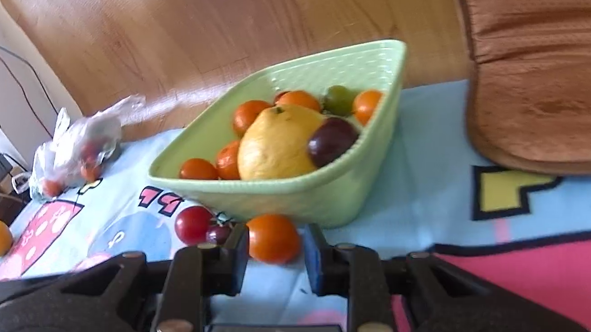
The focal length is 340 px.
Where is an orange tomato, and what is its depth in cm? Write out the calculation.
Location: (273, 237)
Edges: (272, 214), (276, 264)
Apparent size = sqrt((276 - 272)^2 + (264 - 214)^2) = 50 px
Physical size: about 2.7 cm
Distance = focal length * physical size / apparent size = 340 * 2.7 / 50 = 18.4 cm
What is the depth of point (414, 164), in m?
0.193
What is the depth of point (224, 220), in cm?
21.7
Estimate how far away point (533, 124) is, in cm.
15.3
